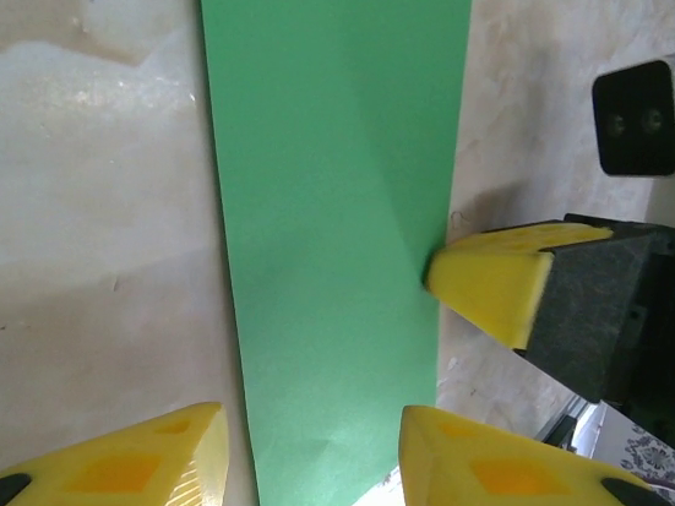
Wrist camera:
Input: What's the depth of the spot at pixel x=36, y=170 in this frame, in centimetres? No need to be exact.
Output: Approx. 7 cm.
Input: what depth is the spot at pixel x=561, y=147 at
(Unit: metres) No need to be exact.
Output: Approx. 0.26 m.
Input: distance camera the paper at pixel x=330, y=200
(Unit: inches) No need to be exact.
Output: Approx. 5 in.
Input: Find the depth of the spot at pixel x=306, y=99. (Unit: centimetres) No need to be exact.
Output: Approx. 11 cm.
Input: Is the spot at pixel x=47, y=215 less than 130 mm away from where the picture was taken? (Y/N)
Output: Y.
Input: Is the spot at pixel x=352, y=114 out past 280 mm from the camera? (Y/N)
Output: N.
